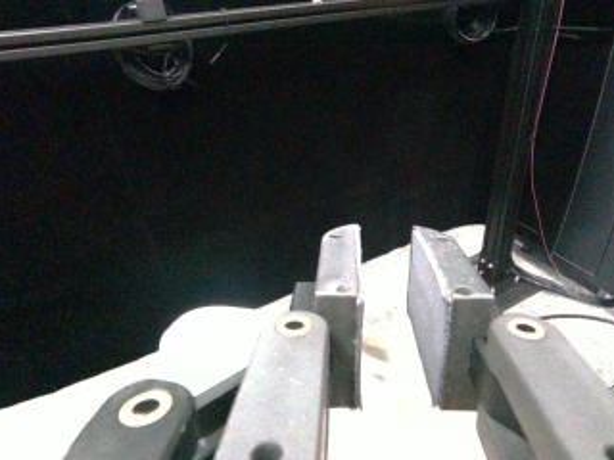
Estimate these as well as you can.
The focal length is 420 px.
Prompt: In this picture, how far from the camera is the surface at (89, 347) in cm?
Response: around 112.7 cm

Prompt: Give me the depth of the surface at (265, 225). (Unit: cm)
Response: around 116.8 cm

Prompt: The surface at (258, 104) vs the surface at (553, 37), which is nearer the lens?
Response: the surface at (258, 104)

Prompt: Is the surface at (121, 71) out past 180 cm from the camera?
Response: no

Prompt: Please compute the straight-line distance between the surface at (265, 225) and the surface at (258, 104). (Unit: cm)
Response: around 33.3 cm

Prompt: The surface at (380, 209) — depth in cm?
Response: around 133.4 cm

